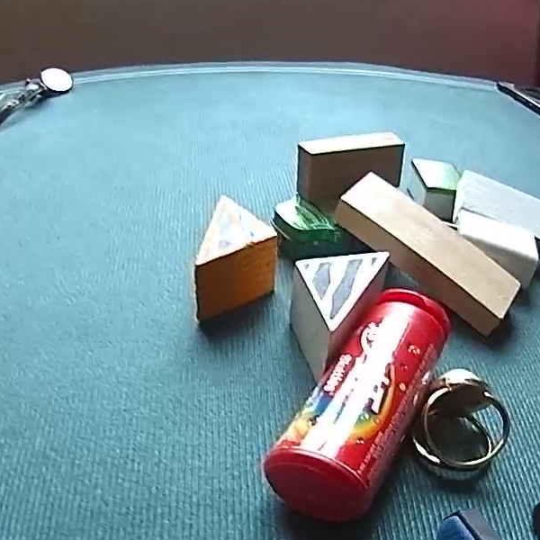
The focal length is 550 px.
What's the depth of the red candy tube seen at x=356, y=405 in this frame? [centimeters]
Approximately 16.1 centimeters.
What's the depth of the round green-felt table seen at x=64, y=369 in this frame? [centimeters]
Approximately 21.6 centimeters.
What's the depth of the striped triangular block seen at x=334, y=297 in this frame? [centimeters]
Approximately 19.6 centimeters.
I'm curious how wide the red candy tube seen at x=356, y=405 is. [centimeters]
Looks like 3.3 centimeters.
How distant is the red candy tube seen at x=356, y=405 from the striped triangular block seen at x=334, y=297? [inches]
I'd say 2.0 inches.
